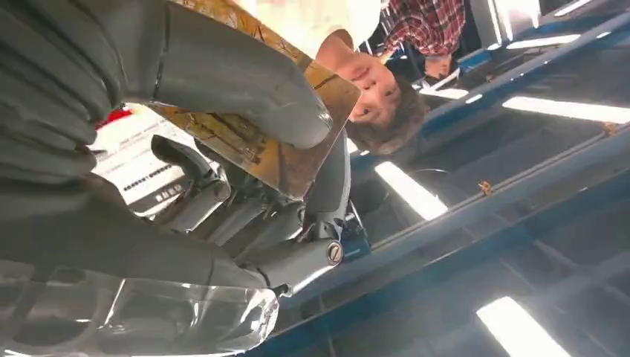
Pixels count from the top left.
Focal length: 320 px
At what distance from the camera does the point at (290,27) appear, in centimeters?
about 73.1 cm
